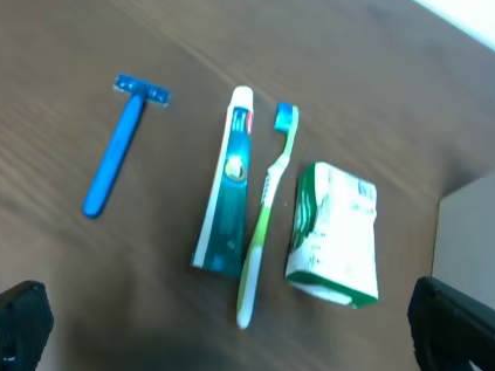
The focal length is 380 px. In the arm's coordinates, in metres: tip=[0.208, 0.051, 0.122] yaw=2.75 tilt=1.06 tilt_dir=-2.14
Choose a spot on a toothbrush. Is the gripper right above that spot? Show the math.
Toothbrush: at (286, 117)
Spot straight below the gripper: (139, 357)
Error right in the picture ~ 0.097 m
Error up in the picture ~ 0.182 m
Picture right, in the arm's axes = (cos(yaw), sin(yaw)) = (cos(2.75), sin(2.75)) = (-0.924, 0.382)
Picture up, in the arm's axes = (-sin(yaw), cos(yaw)) = (-0.382, -0.924)
Move = error right * picture right + error up * picture up = 0.097 * (-0.924, 0.382) + 0.182 * (-0.382, -0.924) = (-0.159, -0.131) m
New position = tip + move = (0.208, 0.051) + (-0.159, -0.131) = (0.049, -0.080) m
Length of the move = sqrt((-0.159)**2 + (-0.131)**2) = 0.206 m
Lined up (within 0.02 m)? 0.206 >= 0.02, so no
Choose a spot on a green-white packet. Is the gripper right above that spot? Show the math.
Green-white packet: at (330, 268)
Spot straight below the gripper: (139, 357)
Error right in the picture ~ 0.105 m
Error up in the picture ~ 0.050 m
Picture right, in the arm's axes = (cos(yaw), sin(yaw)) = (cos(2.75), sin(2.75)) = (-0.924, 0.382)
Picture up, in the arm's axes = (-sin(yaw), cos(yaw)) = (-0.382, -0.924)
Move = error right * picture right + error up * picture up = 0.105 * (-0.924, 0.382) + 0.050 * (-0.382, -0.924) = (-0.116, -0.006) m
New position = tip + move = (0.208, 0.051) + (-0.116, -0.006) = (0.092, 0.045) m
Length of the move = sqrt((-0.116)**2 + (-0.006)**2) = 0.116 m
Lined up (within 0.02 m)? 0.116 >= 0.02, so no
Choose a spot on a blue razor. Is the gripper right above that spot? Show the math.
Blue razor: at (143, 91)
Spot straight below the gripper: (139, 357)
Error right in the picture ~ -0.020 m
Error up in the picture ~ 0.178 m
Picture right, in the arm's axes = (cos(yaw), sin(yaw)) = (cos(2.75), sin(2.75)) = (-0.924, 0.382)
Picture up, in the arm's axes = (-sin(yaw), cos(yaw)) = (-0.382, -0.924)
Move = error right * picture right + error up * picture up = -0.020 * (-0.924, 0.382) + 0.178 * (-0.382, -0.924) = (-0.050, -0.172) m
New position = tip + move = (0.208, 0.051) + (-0.050, -0.172) = (0.158, -0.121) m
Length of the move = sqrt((-0.050)**2 + (-0.172)**2) = 0.179 m
Lined up (within 0.02 m)? 0.179 >= 0.02, so no
